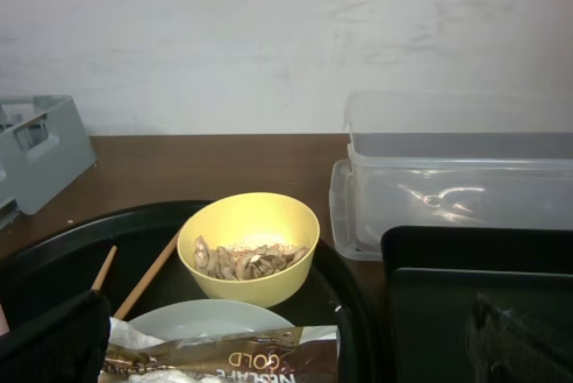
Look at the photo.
- What forward advance puts the fingertips level with the white plate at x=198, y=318? Answer in cm. Just the number.
= 14
- How far does the arm still need to advance before the fingertips are even with the yellow bowl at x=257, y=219? Answer in cm. Just the number.
= 24
- The gripper tips — how far from the chopstick at x=138, y=290? Answer in cm. Just the number.
= 27
- Is the white plate sitting left or right of the fingertips?
= left
- How far apart are the fingertips and the black tray at x=50, y=271? Answer in cm. Just the number.
= 36
- How much up-down offset separates the white plate from the TCP's approach line in the tool frame? Answer in cm.
= 15 down
